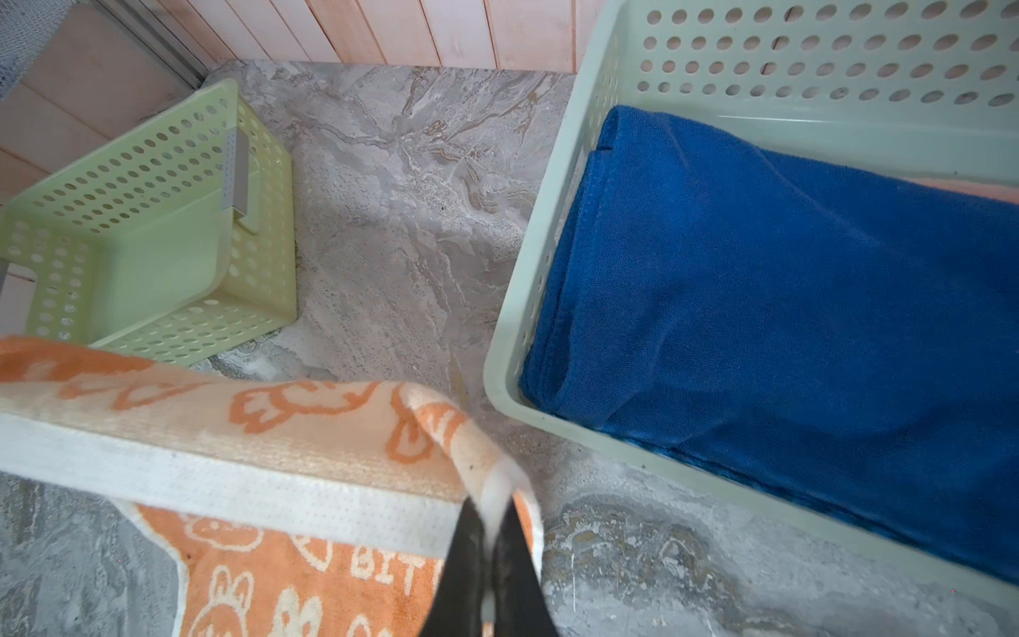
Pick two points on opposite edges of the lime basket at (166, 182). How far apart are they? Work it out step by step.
Physical size ≈ 23.0 cm
Edges: (98, 148), (215, 353)
Apparent size = sqrt((215 - 98)^2 + (353 - 148)^2) = 236 px
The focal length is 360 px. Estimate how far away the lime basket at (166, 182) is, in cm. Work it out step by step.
Depth = focal length * physical size / apparent size = 360 * 23.0 / 236 = 35.1 cm
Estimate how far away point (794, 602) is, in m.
0.179
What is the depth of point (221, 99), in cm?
32.7
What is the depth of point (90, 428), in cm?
11.0
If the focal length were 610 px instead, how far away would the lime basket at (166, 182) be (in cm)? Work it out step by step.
Depth = focal length * physical size / apparent size = 610 * 23.0 / 236 = 59.4 cm
